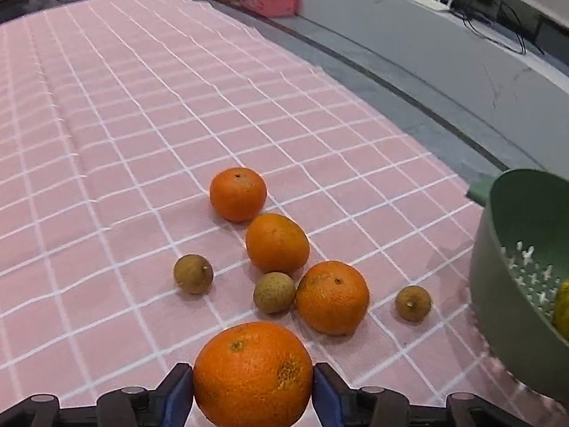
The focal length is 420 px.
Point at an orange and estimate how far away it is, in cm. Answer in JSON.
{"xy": [253, 374], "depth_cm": 12.9}
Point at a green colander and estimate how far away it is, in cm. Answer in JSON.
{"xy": [542, 228], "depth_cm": 30.6}
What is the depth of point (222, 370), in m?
0.132
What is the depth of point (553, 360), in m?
0.191
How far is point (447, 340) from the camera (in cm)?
27.0
